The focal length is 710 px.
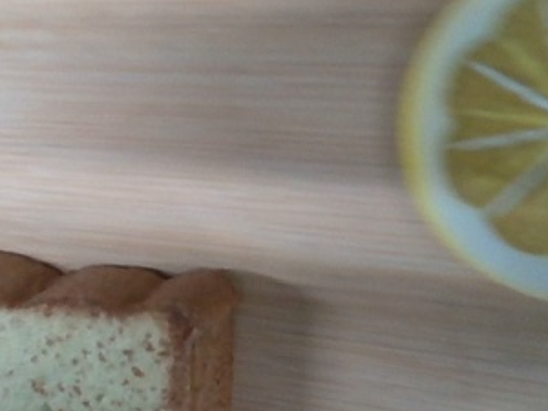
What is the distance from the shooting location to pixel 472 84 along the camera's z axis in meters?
0.119

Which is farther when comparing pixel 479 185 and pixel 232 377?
pixel 232 377

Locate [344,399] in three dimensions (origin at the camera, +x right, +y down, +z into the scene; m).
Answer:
(0.014, 0.040, 0.146)

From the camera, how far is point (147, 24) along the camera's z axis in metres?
0.135

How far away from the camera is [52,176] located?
0.150 m

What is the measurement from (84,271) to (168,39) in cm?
5.3

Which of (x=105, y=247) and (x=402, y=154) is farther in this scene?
(x=105, y=247)

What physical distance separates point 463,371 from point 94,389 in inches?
2.86

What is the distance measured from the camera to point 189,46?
0.134m

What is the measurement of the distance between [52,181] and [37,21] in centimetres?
3.3

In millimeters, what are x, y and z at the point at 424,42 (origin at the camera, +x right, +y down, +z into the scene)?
(25, -27, 123)

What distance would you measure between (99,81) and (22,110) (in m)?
0.020

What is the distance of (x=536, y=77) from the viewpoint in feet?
0.380

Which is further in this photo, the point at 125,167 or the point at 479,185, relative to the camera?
the point at 125,167

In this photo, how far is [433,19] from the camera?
0.399 feet

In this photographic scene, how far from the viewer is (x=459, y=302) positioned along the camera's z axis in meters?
0.133

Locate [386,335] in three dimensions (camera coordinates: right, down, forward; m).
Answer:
(0.022, 0.026, 0.139)

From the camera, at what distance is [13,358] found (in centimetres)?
14.2

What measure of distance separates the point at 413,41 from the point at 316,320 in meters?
0.056

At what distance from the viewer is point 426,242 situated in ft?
0.433

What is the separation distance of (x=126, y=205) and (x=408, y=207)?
2.25 inches
